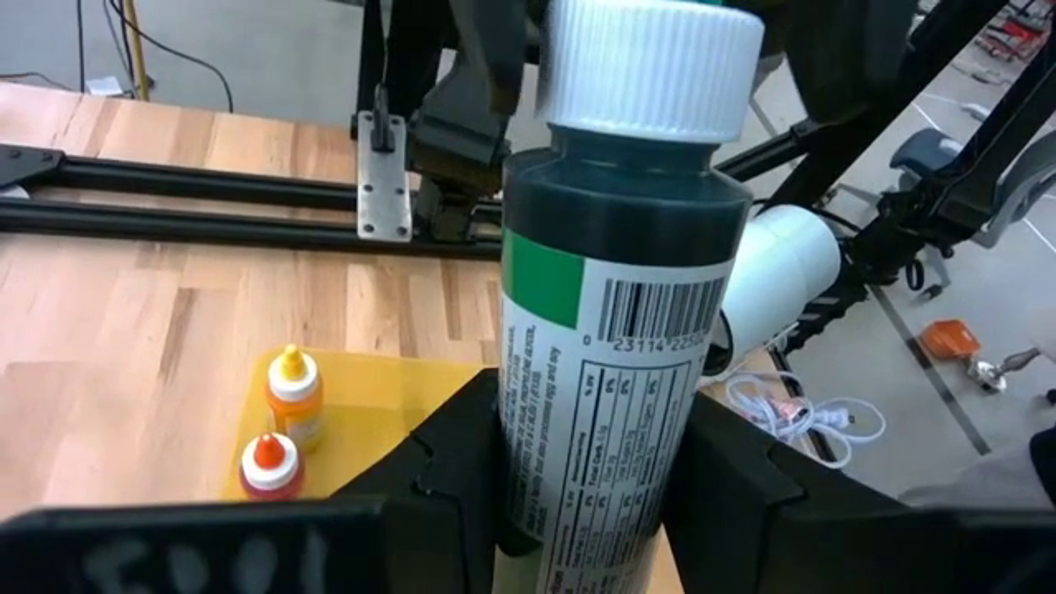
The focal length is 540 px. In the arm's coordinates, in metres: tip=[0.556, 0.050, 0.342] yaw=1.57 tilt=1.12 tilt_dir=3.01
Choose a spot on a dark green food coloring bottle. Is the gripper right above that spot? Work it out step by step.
Dark green food coloring bottle: pixel (611, 330)
Spot straight below the gripper: (582, 395)
Error right in the picture ≈ -0.011 m, ignoring height (the point only appears right of the landing spot because of the viewpoint)
Error up in the picture ≈ -0.018 m, ignoring height (the point only appears above the landing spot because of the viewpoint)
Picture right, in the arm's axes = (cos(yaw), sin(yaw)) = (cos(1.57), sin(1.57)) = (0.001, 1.000)
Picture up, in the arm's axes = (-sin(yaw), cos(yaw)) = (-1.000, 0.001)
Move = error right * picture right + error up * picture up = -0.011 * (0.001, 1.000) + (-0.018) * (-1.000, 0.001) = (0.018, -0.011) m
Goal = tip + move = (0.556, 0.050) + (0.018, -0.011) = (0.574, 0.039) m
Length of the move = sqrt(0.018^2 + (-0.011)^2) = 0.021 m
Lined up (within 0.02 m)? 0.021 >= 0.02, so no
